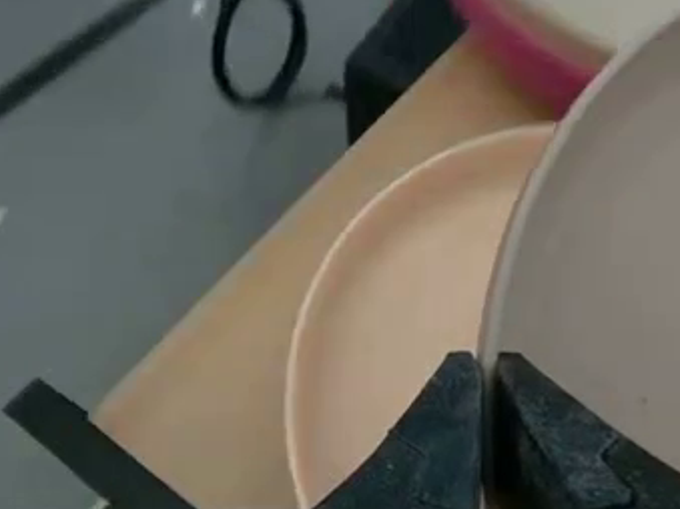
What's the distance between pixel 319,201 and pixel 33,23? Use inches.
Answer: 64.5 in.
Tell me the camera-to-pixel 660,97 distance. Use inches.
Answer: 4.9 in.
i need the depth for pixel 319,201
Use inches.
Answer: 9.2 in.
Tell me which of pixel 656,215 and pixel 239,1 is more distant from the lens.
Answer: Pixel 239,1.
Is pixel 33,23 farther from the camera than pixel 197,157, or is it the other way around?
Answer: Pixel 33,23.
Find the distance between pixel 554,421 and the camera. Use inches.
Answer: 2.9 in.
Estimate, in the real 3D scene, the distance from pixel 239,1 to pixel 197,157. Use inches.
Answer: 13.6 in.
